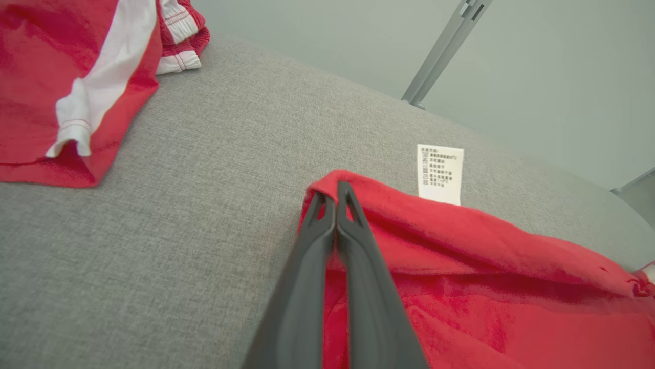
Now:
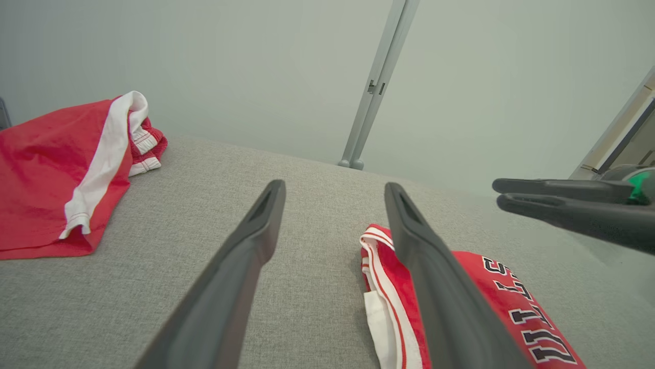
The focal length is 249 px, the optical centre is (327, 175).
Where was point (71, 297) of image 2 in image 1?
[61, 257]
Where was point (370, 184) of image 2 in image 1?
[461, 137]
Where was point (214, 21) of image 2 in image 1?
out of view
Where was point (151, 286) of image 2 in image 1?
[185, 253]
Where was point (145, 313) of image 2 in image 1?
[175, 299]
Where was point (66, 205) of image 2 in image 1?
[59, 103]
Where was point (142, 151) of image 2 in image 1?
[176, 39]
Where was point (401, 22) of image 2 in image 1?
out of view
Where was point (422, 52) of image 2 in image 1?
out of view
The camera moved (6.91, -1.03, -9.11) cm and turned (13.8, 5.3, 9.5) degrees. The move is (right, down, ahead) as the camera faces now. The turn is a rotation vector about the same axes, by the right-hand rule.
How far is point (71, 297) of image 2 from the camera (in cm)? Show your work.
Match in image 1: (61, 257)
Lens distortion: too large to triangulate
Depth by eye ≈ 17.1 cm
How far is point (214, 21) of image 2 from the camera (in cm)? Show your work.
Match in image 1: out of view, so can't triangulate
Depth by eye ≈ 57.6 cm
